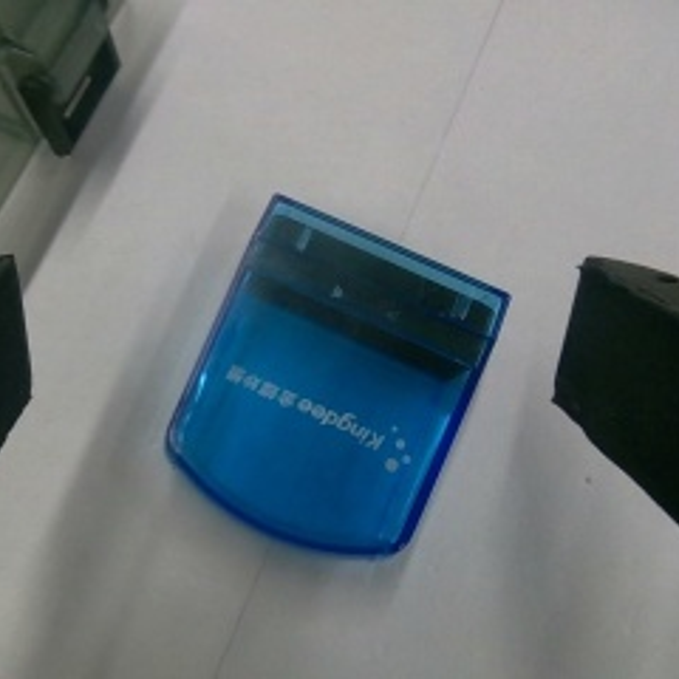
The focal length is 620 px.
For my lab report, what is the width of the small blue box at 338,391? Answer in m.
approximately 0.048 m
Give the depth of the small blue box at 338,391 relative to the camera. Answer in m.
approximately 0.113 m
